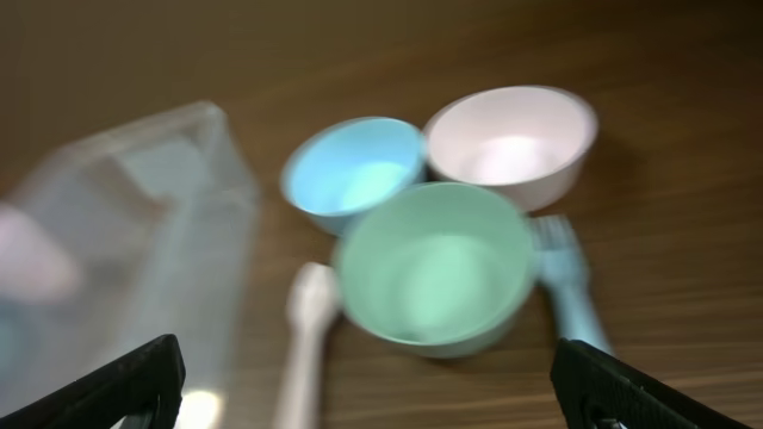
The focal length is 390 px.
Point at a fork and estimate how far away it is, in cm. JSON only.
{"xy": [563, 260], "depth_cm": 24.8}
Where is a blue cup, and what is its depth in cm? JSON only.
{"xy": [355, 165], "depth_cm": 38.2}
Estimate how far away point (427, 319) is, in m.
0.254
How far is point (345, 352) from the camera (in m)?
0.258
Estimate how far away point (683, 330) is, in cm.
20.5
